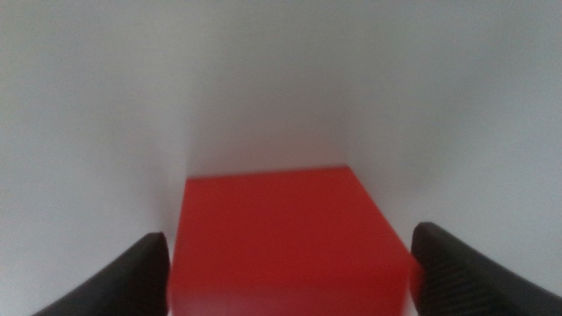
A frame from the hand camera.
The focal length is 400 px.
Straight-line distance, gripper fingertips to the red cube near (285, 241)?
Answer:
Close to 2.0 centimetres.
